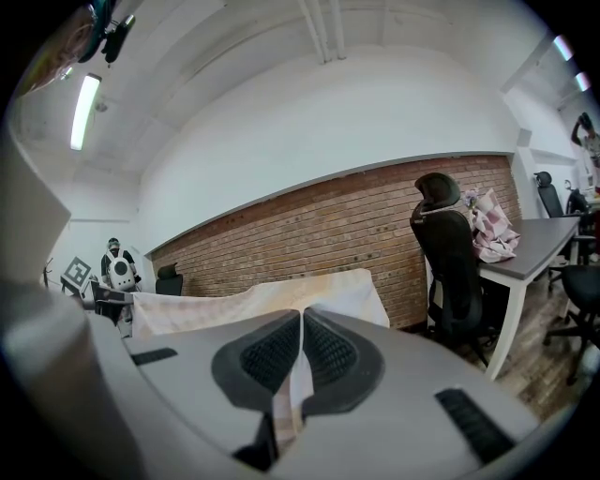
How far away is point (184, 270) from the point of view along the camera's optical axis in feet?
5.220

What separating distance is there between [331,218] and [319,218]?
0.096 m

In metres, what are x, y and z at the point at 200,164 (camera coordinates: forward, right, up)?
(1.269, -1.155, 0.839)

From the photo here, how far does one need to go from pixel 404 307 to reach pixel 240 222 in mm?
1645

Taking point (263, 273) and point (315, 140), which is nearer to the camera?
point (315, 140)

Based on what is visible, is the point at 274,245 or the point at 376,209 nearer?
the point at 376,209

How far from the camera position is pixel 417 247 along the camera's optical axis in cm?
92.1

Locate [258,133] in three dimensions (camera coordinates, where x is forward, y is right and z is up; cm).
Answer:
(106.9, -40.7, 95.3)

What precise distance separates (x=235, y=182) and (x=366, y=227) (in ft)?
3.811

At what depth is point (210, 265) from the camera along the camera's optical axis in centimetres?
143.5

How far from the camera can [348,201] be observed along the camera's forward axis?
3.436ft

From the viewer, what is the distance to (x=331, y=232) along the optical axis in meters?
1.089

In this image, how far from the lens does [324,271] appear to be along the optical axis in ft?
3.642

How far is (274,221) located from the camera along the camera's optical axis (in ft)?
3.966

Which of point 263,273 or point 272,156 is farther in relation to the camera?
point 263,273

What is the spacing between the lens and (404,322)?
950 mm

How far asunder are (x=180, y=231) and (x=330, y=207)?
173.4cm
